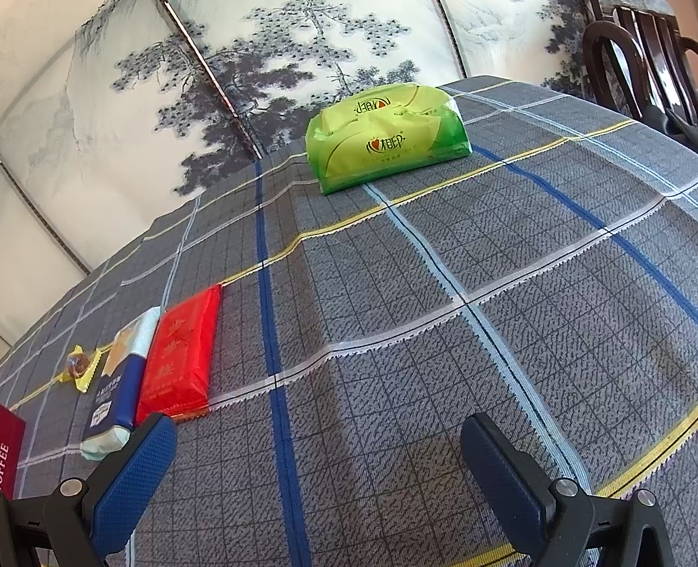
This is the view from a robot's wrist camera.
* **depth to the spot at [318, 318]:** 18.2 centimeters
* **the spot at [113, 94] camera range:** 43.9 centimeters
* **the spot at [524, 403] or the spot at [228, 92] farther away:** the spot at [228, 92]
* **the spot at [226, 506] range from camera:** 11.8 centimeters
